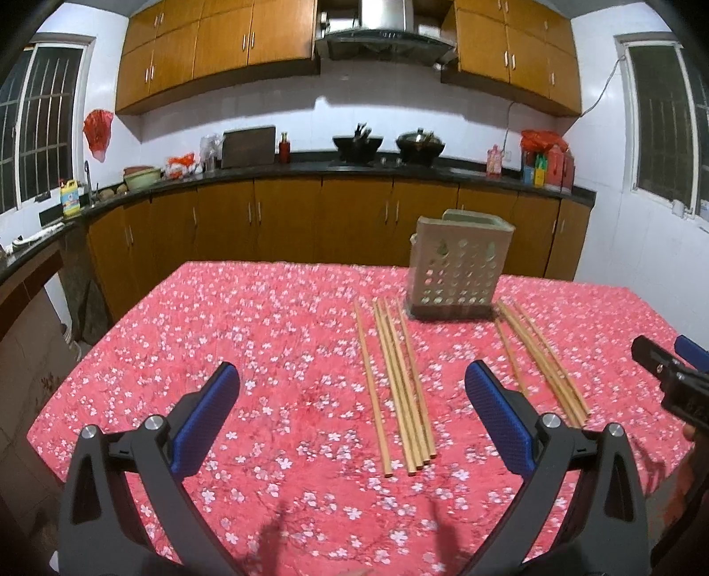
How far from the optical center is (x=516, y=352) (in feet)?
1.000

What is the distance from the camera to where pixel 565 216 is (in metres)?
1.403

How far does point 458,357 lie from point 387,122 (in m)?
1.870

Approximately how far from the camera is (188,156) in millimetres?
1667

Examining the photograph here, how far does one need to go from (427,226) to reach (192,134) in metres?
2.233

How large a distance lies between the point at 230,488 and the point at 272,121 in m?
2.090

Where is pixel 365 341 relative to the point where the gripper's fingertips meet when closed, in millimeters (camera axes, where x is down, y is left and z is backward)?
(30, -15, -198)

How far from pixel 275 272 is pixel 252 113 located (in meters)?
1.793

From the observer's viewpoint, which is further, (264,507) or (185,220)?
(185,220)

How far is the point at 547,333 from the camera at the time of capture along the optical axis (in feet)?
1.107

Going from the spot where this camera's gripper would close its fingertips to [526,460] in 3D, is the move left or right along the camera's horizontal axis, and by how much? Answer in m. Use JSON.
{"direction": "right", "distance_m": 0.051}

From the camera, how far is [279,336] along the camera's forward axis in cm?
33.1

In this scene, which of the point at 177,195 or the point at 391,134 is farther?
the point at 391,134

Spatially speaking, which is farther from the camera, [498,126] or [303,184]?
[498,126]

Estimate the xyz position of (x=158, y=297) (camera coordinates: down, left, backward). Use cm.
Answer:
(1.6, 34.6, -39.2)

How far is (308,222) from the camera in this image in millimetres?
1452

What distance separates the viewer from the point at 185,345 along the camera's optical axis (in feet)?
0.977

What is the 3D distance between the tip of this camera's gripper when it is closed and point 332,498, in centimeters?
12.6

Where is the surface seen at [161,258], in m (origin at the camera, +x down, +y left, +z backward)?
(-0.203, 1.297, -1.502)

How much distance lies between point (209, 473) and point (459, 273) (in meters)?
0.358

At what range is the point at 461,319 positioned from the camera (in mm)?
374

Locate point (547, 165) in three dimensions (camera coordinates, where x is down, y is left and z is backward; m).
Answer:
(-0.916, -1.435, -1.476)

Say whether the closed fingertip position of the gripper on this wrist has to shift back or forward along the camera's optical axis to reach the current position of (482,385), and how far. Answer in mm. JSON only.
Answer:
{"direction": "back", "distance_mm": 34}

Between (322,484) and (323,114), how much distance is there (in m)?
2.034

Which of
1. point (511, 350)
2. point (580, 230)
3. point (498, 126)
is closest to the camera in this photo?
point (511, 350)

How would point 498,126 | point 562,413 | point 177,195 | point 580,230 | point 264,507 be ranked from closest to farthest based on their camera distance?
1. point 264,507
2. point 562,413
3. point 177,195
4. point 580,230
5. point 498,126

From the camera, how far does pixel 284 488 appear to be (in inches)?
6.39
